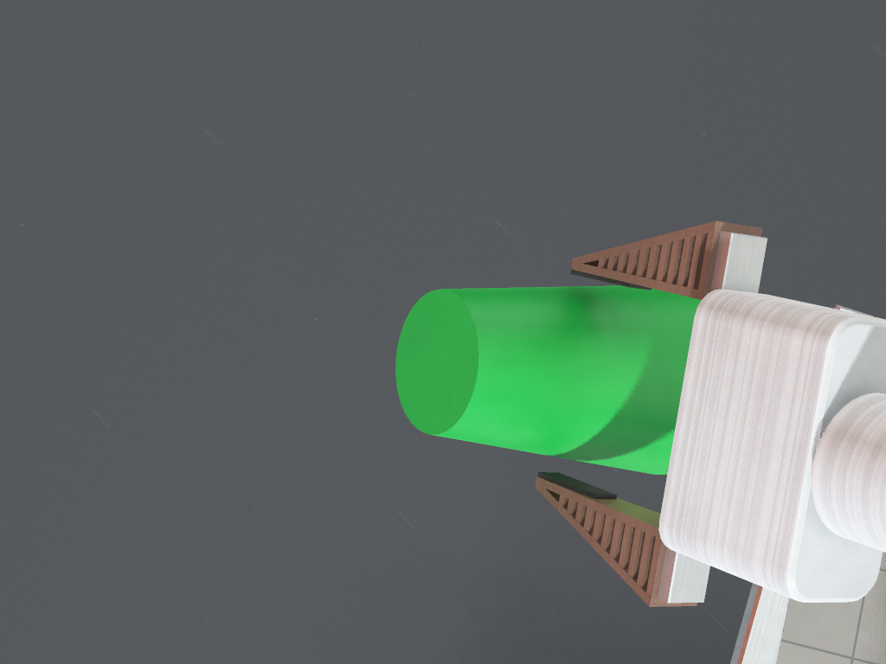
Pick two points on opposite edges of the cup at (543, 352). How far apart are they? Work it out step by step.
Actual size ≈ 5.9 cm
Opposite edges: (526, 451), (555, 287)
Size in the image = √((555 − 526)² + (451 − 287)²) = 167 px
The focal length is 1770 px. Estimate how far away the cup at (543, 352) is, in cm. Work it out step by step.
Distance from the camera = focal length × actual size / size in the image = 1770 × 5.9 / 167 = 62.5 cm
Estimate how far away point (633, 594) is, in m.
1.602
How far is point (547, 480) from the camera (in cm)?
63.5
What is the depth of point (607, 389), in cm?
61.9
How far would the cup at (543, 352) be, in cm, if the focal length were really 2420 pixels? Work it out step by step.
Distance from the camera = focal length × actual size / size in the image = 2420 × 5.9 / 167 = 85.5 cm
